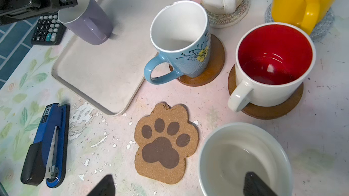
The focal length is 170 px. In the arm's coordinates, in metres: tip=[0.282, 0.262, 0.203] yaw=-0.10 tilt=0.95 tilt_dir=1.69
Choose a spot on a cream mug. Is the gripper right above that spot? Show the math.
Cream mug: at (240, 162)
Spot straight below the gripper: (201, 177)
Error right in the image ≈ 0.041 m
Error up in the image ≈ 0.015 m
Image right, in the arm's axes = (cos(yaw), sin(yaw)) = (cos(-0.10), sin(-0.10)) = (0.995, -0.100)
Image up, in the arm's axes = (-sin(yaw), cos(yaw)) = (0.100, 0.995)
Move = error right * image right + error up * image up = 0.041 * (0.995, -0.100) + 0.015 * (0.100, 0.995) = (0.042, 0.011) m
Target = tip + move = (0.282, 0.262) + (0.042, 0.011) = (0.324, 0.273) m
Length of the move = sqrt(0.042^2 + 0.011^2) = 0.043 m
Lined up (within 0.02 m)? 0.043 >= 0.02, so no
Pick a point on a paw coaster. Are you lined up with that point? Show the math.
Paw coaster: at (166, 142)
Spot straight below the gripper: (201, 177)
Error right in the image ≈ -0.075 m
Error up in the image ≈ 0.048 m
Image right, in the arm's axes = (cos(yaw), sin(yaw)) = (cos(-0.10), sin(-0.10)) = (0.995, -0.100)
Image up, in the arm's axes = (-sin(yaw), cos(yaw)) = (0.100, 0.995)
Move = error right * image right + error up * image up = -0.075 * (0.995, -0.100) + 0.048 * (0.100, 0.995) = (-0.070, 0.055) m
Target = tip + move = (0.282, 0.262) + (-0.070, 0.055) = (0.212, 0.317) m
Length of the move = sqrt((-0.070)^2 + 0.055^2) = 0.089 m
Lined up (within 0.02 m)? 0.089 >= 0.02, so no
